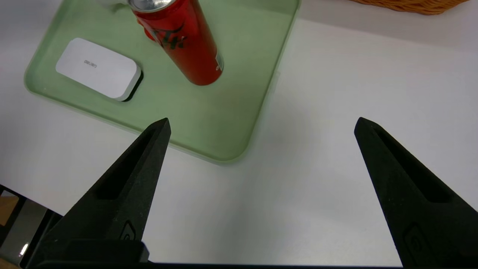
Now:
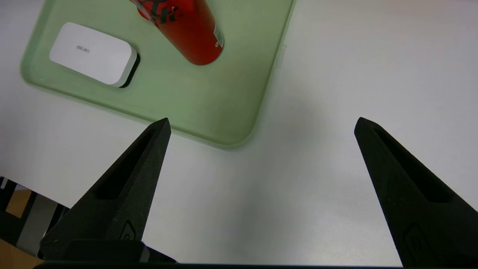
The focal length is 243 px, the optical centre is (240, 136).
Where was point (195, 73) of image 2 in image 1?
[195, 92]
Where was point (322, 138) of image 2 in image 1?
[309, 157]
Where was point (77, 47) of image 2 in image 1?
[84, 61]
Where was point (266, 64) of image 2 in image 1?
[261, 88]
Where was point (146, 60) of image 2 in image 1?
[149, 77]
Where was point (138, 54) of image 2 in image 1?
[142, 72]
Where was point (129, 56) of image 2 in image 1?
[134, 73]
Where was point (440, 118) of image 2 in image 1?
[413, 144]
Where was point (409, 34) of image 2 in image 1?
[387, 70]
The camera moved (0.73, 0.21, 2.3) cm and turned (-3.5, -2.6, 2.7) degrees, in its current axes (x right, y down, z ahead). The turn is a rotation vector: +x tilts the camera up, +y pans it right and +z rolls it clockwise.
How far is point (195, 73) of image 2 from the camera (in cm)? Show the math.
Match in image 1: (195, 92)
Lens distortion: small
With the camera's turn undone = (195, 92) rotated by (3.5, 2.6, -2.7) degrees = (203, 79)
Parallax in x = 203 - 195 = 8 px, too small to triangulate
Estimated depth ≈ 30.8 cm
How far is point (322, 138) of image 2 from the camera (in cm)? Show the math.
Match in image 1: (309, 157)
Lens distortion: small
With the camera's turn undone = (309, 157) rotated by (3.5, 2.6, -2.7) degrees = (321, 139)
Parallax in x = 321 - 322 = -1 px, too small to triangulate
Estimated depth ≈ 26.5 cm
